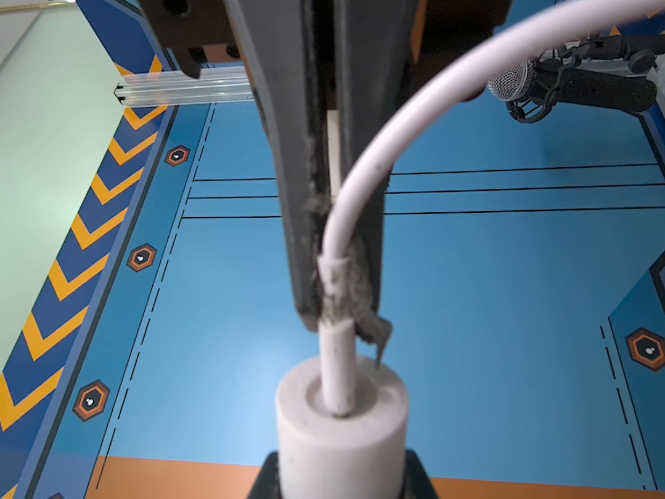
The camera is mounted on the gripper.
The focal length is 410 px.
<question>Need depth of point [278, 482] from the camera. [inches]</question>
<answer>3.2</answer>
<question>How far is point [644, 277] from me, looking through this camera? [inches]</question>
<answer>20.2</answer>
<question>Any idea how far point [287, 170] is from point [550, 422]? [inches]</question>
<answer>19.5</answer>
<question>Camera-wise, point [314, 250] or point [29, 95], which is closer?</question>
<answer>point [314, 250]</answer>
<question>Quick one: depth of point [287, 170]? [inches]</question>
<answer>2.5</answer>
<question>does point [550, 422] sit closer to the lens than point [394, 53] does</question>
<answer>Nope.</answer>
